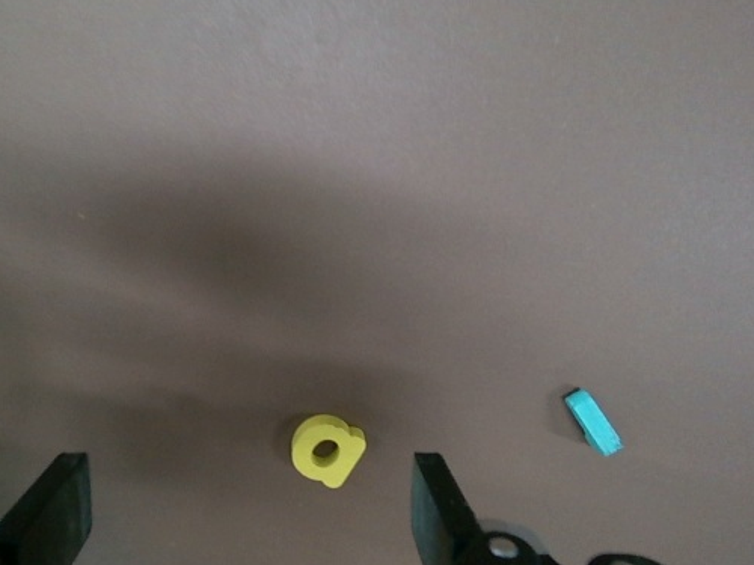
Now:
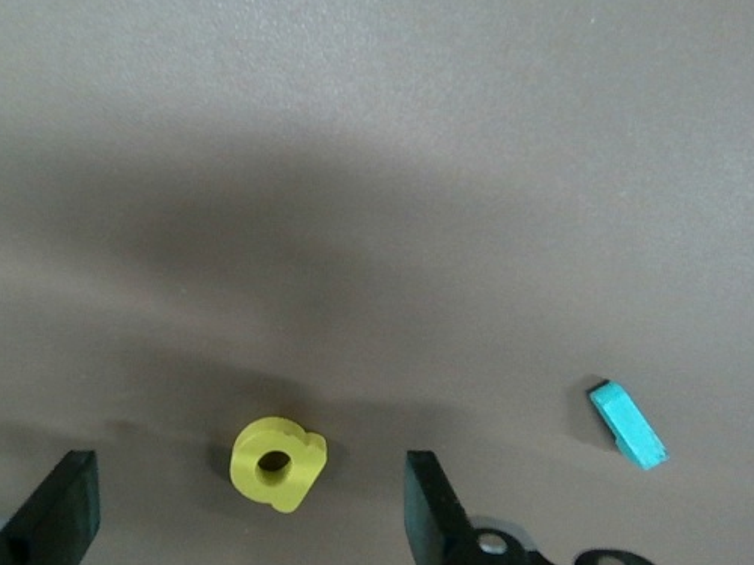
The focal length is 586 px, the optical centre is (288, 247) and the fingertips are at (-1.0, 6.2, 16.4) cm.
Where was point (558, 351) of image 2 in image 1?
[537, 363]
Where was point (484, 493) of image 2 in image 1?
[481, 473]
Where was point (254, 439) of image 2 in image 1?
[310, 431]
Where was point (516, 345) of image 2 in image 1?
[507, 359]
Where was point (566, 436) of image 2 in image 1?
[546, 430]
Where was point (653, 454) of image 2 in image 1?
[612, 444]
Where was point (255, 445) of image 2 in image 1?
[311, 435]
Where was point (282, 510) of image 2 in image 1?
[331, 486]
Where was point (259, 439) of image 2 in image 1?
[314, 431]
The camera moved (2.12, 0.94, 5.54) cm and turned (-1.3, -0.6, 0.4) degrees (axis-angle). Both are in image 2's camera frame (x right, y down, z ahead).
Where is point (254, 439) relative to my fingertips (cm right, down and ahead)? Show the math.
Match in image 1: (310, 431)
Lens distortion: small
With the camera's turn undone = (310, 431) rotated by (1.3, 0.6, -0.4) degrees = (317, 416)
Disparity in x = 317 - 254 = 63 px
Pixels from centre = 317 - 288 = 29 px
Depth = (focal length * move right - pixels from centre * move ahead) / disparity = (586 * 2.12 - 29 * 5.54) / 63 = (1242.32 - 160.66) / 63 = 1081.66 / 63 = 17.2 cm
Right of the camera = (x - centre x) * depth / focal length = (254 - 288) * 17.2 / 586 = -1.0 cm
Down from the camera = (y - centre y) * depth / focal length = (439 - 247) * 17.2 / 586 = 5.6 cm
From the fingertips = (right, down, depth) - fingertips = (-1.0, 5.6, 17.2) - (-1.0, 6.2, 16.4) = (0.0, -0.6, 0.8) cm
Between the fingers? maybe
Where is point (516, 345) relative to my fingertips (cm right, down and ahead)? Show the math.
Match in image 1: (507, 359)
Lens distortion: small
With the camera's turn undone = (507, 359) rotated by (1.3, 0.6, -0.4) degrees = (514, 344)
Disparity in x = 514 - 516 = -2 px, too small to triangulate
Depth: about 17.0 cm
Right of the camera = (x - centre x) * depth / focal length = (516 - 288) * 17.0 / 586 = 6.6 cm
Down from the camera = (y - centre y) * depth / focal length = (345 - 247) * 17.0 / 586 = 2.8 cm
From the fingertips = (right, down, depth) - fingertips = (6.6, 2.8, 17.0) - (-1.0, 6.2, 16.4) = (7.6, -3.4, 0.6) cm
Between the fingers? no
